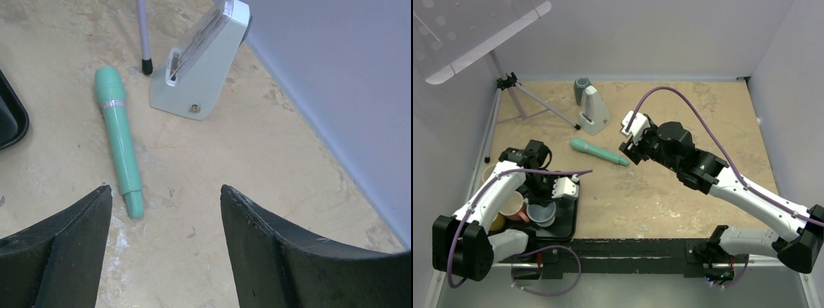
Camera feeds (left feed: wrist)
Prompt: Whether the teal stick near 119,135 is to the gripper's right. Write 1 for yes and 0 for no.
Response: 0

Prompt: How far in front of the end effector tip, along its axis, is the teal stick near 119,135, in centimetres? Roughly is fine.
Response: ~22cm

